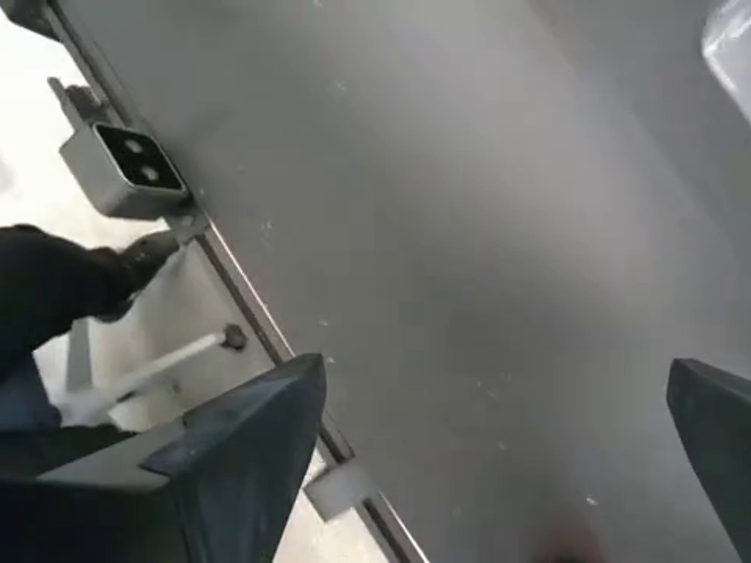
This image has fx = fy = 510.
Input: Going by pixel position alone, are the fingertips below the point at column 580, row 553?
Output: no
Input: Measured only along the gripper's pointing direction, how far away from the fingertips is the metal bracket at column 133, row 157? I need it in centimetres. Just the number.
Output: 19.2
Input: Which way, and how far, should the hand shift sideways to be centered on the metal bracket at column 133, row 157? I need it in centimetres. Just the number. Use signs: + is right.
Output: -18.8
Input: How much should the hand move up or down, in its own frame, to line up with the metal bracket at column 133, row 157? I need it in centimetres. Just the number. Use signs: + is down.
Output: -2.3
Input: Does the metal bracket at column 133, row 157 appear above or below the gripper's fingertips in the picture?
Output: above
